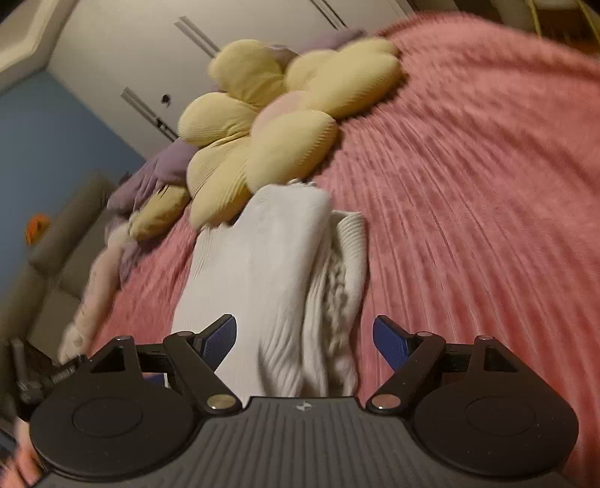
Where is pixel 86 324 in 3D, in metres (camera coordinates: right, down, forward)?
(-0.761, 0.247, 0.738)

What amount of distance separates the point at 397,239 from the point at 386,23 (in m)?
1.956

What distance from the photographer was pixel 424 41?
389mm

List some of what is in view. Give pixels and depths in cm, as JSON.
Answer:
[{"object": "flower cushion", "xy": [278, 128], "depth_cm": 36.3}, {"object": "bedspread", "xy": [469, 188], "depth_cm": 16.7}]

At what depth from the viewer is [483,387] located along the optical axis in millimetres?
54

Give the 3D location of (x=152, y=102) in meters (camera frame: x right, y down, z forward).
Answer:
(-1.267, -1.263, 1.832)

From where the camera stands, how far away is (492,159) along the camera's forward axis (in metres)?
0.163

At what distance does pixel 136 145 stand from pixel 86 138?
527mm

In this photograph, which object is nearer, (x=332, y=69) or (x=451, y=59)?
(x=451, y=59)

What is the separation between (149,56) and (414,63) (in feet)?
7.156

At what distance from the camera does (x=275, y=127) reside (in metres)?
0.369

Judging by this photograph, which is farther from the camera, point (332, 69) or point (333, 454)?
point (332, 69)

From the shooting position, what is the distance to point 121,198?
1.026m

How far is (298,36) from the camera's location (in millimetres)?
1466

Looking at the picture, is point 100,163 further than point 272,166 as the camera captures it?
Yes

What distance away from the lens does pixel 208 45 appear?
1.509 m

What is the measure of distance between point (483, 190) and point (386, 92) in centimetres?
24.9

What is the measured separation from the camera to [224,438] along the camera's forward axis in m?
0.044
